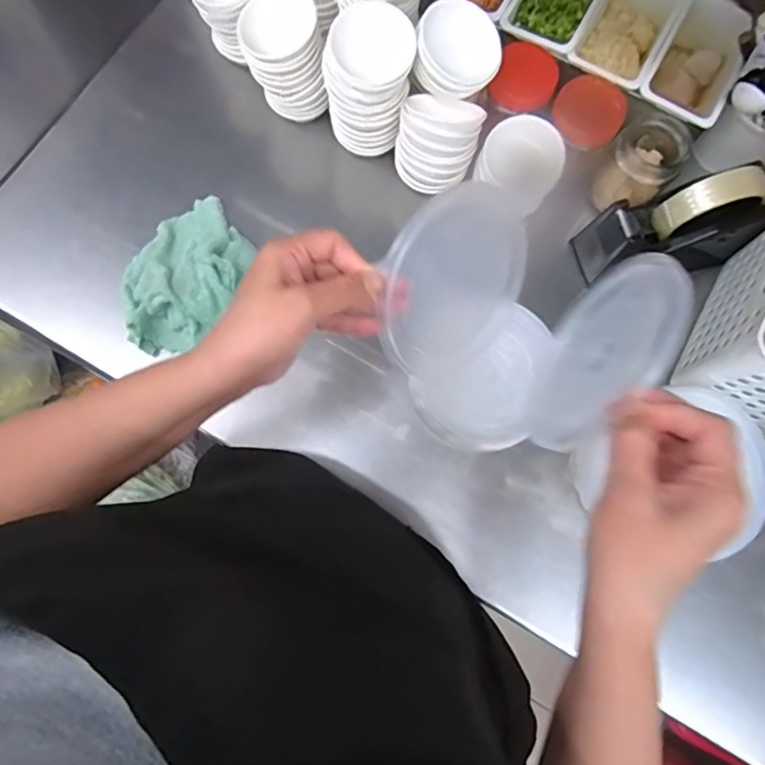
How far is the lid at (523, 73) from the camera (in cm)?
49.3
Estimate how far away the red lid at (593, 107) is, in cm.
49.7
